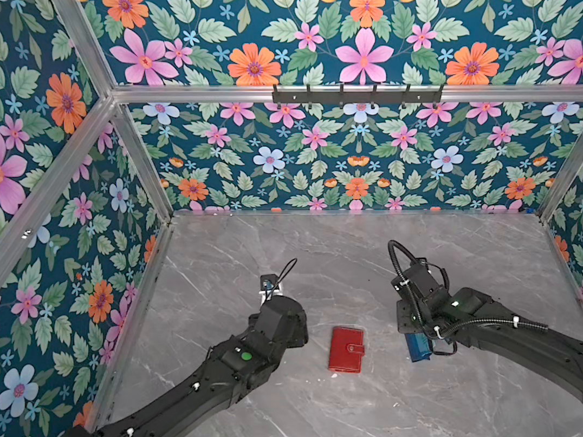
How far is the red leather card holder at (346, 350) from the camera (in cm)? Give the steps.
Physical size ≈ 10.6 cm
Edges: (343, 372), (349, 327)
Size in pixels = √((349 - 343)² + (372 - 327)²) = 45 px
Focal length ≈ 400 px
Depth = focal length × physical size / size in pixels = 400 × 10.6 / 45 = 94.2 cm
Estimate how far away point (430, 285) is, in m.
0.666
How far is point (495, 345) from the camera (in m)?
0.564
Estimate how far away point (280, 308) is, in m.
0.637
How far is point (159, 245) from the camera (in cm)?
122.3
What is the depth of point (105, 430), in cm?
44.8
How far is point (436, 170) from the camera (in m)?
1.152
